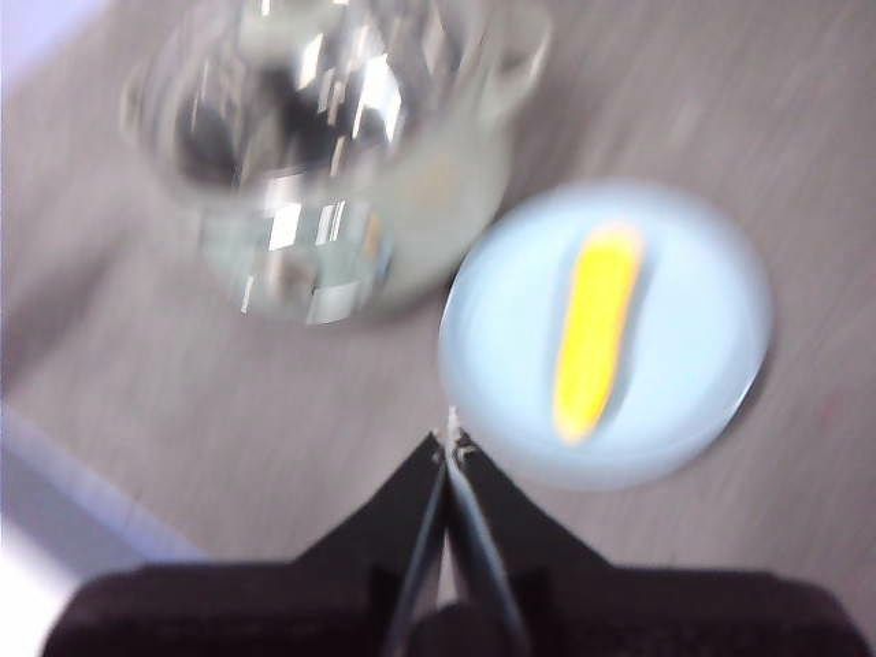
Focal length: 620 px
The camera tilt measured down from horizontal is 55 deg.
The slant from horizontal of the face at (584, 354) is 9 deg.
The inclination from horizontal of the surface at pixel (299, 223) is 70 deg.
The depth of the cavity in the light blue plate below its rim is 0.8 inches.
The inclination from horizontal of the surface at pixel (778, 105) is 0 deg.
